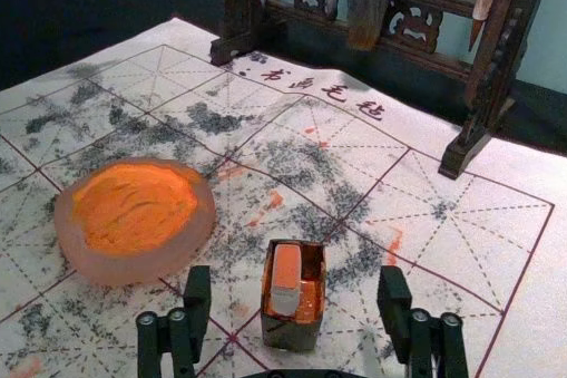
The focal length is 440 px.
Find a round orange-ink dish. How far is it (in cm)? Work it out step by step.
Position in the image: (133, 222)
Opposite edges: (62, 251), (209, 190)
Apparent size = √((209 - 62)² + (251 - 190)²) = 159 px
Actual size ≈ 9.1 cm
Distance from the camera = focal length × actual size / apparent size = 440 × 9.1 / 159 = 25.2 cm
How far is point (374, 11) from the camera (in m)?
0.32
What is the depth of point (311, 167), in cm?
31.1
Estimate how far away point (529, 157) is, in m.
0.32
